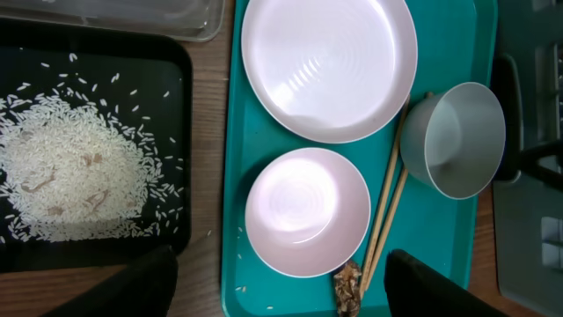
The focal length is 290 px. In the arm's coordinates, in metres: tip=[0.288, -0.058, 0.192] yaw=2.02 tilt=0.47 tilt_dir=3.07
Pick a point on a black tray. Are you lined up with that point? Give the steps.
Black tray: pixel (147, 57)
Spot straight below the gripper: (233, 182)
Error right in the picture: about -0.077 m
Error up in the picture: about 0.116 m
Picture right, in the arm's axes = (cos(yaw), sin(yaw)) = (cos(2.02), sin(2.02)) = (-0.434, 0.901)
Picture up, in the arm's axes = (-sin(yaw), cos(yaw)) = (-0.901, -0.434)
Move = error right * picture right + error up * picture up = -0.077 * (-0.434, 0.901) + 0.116 * (-0.901, -0.434) = (-0.071, -0.120) m
Goal = tip + move = (0.288, -0.058) + (-0.071, -0.120) = (0.217, -0.178) m
Length of the move = sqrt((-0.071)^2 + (-0.120)^2) = 0.139 m
Lined up (within 0.02 m)? 0.139 >= 0.02, so no
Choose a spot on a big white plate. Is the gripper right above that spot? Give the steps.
Big white plate: pixel (329, 48)
Spot straight below the gripper: (233, 182)
Error right in the picture: about 0.098 m
Error up in the picture: about 0.138 m
Picture right, in the arm's axes = (cos(yaw), sin(yaw)) = (cos(2.02), sin(2.02)) = (-0.434, 0.901)
Picture up, in the arm's axes = (-sin(yaw), cos(yaw)) = (-0.901, -0.434)
Move = error right * picture right + error up * picture up = 0.098 * (-0.434, 0.901) + 0.138 * (-0.901, -0.434) = (-0.167, 0.028) m
Goal = tip + move = (0.288, -0.058) + (-0.167, 0.028) = (0.121, -0.030) m
Length of the move = sqrt((-0.167)^2 + 0.028^2) = 0.169 m
Lined up (within 0.02 m)? 0.169 >= 0.02, so no
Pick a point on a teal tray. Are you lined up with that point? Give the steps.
Teal tray: pixel (433, 228)
Spot straight below the gripper: (233, 182)
Error right in the picture: about 0.244 m
Error up in the picture: about -0.063 m
Picture right, in the arm's axes = (cos(yaw), sin(yaw)) = (cos(2.02), sin(2.02)) = (-0.434, 0.901)
Picture up, in the arm's axes = (-sin(yaw), cos(yaw)) = (-0.901, -0.434)
Move = error right * picture right + error up * picture up = 0.244 * (-0.434, 0.901) + (-0.063) * (-0.901, -0.434) = (-0.049, 0.247) m
Goal = tip + move = (0.288, -0.058) + (-0.049, 0.247) = (0.239, 0.189) m
Length of the move = sqrt((-0.049)^2 + 0.247^2) = 0.252 m
Lined up (within 0.02 m)? 0.252 >= 0.02, so no
